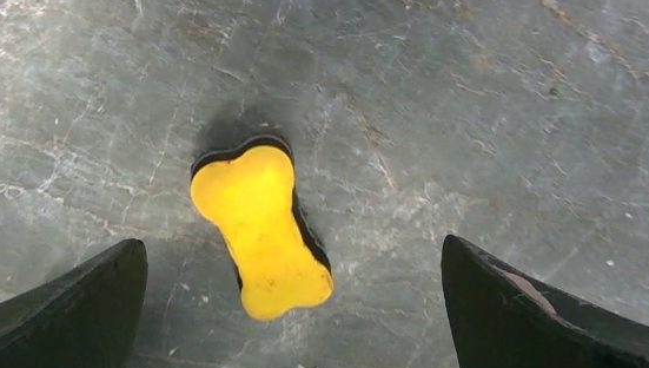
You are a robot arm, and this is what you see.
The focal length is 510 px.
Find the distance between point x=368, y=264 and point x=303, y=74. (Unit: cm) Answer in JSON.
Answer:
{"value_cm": 8.9}
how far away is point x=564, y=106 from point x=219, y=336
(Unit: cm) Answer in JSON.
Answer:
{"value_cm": 17.4}
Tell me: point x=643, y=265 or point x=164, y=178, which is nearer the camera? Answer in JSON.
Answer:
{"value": "point x=164, y=178"}
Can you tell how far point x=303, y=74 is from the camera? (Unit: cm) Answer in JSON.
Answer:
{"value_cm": 18.1}
